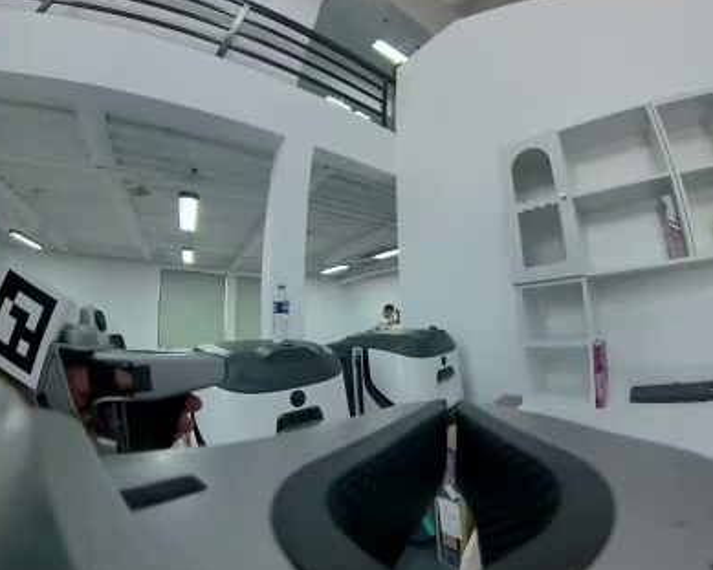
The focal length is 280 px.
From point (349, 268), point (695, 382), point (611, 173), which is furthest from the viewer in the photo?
point (349, 268)

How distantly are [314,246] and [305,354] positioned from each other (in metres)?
5.03

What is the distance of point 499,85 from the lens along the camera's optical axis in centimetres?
142.1

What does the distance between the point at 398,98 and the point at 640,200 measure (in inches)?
96.70

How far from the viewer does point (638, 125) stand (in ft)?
2.12

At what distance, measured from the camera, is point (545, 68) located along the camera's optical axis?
1.13 metres

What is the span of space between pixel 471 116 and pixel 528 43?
0.68 meters

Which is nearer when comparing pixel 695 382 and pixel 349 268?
pixel 695 382

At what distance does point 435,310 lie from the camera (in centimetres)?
186.9

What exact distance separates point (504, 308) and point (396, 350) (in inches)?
25.95

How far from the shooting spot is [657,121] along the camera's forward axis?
1.676 feet

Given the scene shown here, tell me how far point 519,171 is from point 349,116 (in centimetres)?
161.3

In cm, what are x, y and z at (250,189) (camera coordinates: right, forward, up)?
(-128.2, 322.1, 107.5)

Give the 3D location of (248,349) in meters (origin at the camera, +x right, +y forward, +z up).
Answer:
(-0.387, 1.005, -0.224)

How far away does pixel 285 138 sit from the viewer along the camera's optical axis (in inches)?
72.67

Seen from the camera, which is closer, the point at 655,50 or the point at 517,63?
the point at 655,50

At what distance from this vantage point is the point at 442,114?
73.94 inches

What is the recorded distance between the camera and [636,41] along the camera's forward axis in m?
0.63

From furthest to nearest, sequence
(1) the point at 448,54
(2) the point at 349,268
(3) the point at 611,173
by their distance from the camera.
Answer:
(2) the point at 349,268, (1) the point at 448,54, (3) the point at 611,173

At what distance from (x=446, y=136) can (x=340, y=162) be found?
2.868 ft

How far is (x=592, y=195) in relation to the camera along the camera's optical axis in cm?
77.1

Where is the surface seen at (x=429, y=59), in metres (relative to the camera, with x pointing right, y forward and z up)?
(0.547, 2.075, 2.133)
